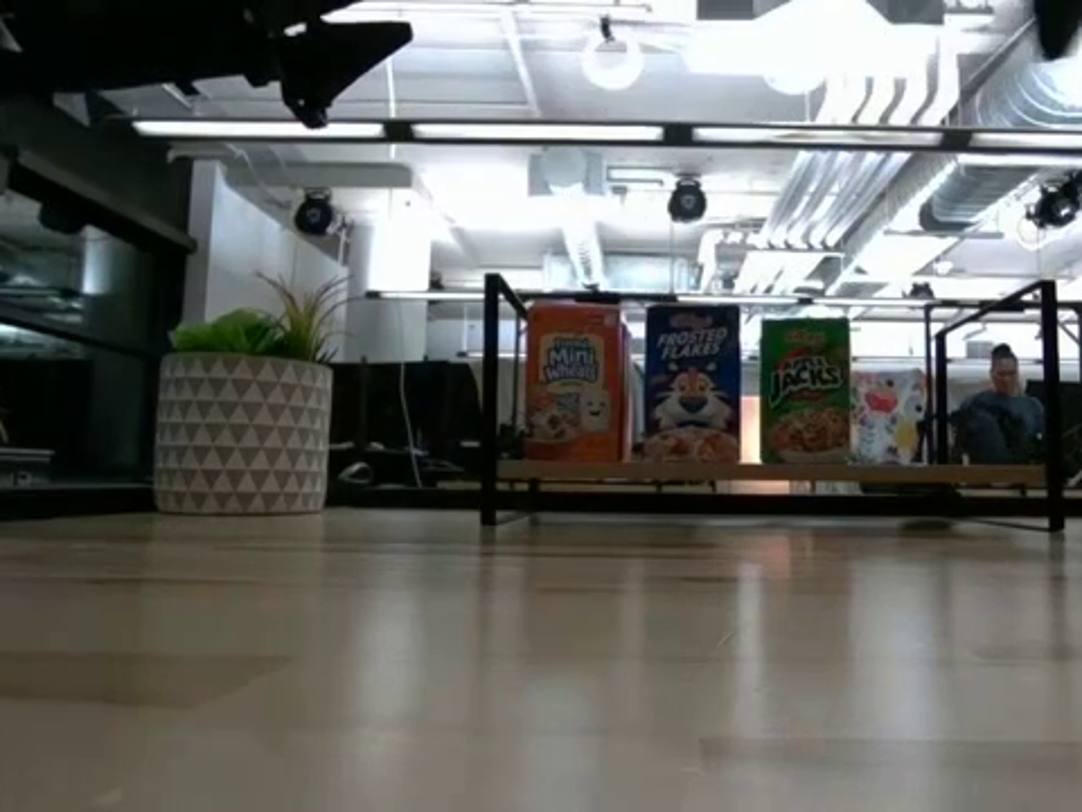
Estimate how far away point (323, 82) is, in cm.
48.7
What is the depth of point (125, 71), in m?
0.44
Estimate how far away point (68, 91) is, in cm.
43.9
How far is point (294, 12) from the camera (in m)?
0.42
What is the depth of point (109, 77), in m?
0.44
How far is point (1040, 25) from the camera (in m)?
0.31
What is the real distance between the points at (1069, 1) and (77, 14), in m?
0.51
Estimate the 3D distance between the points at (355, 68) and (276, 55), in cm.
4.7
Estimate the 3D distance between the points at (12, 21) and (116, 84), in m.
0.08
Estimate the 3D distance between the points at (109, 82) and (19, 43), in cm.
7.1
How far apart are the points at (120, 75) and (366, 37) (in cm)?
14.5
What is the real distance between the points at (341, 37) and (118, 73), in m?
0.13
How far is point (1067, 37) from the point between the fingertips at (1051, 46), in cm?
0.7
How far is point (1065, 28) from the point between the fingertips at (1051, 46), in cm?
0.9
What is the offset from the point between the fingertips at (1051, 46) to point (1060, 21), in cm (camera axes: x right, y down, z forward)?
-0.1, -0.6, -0.8
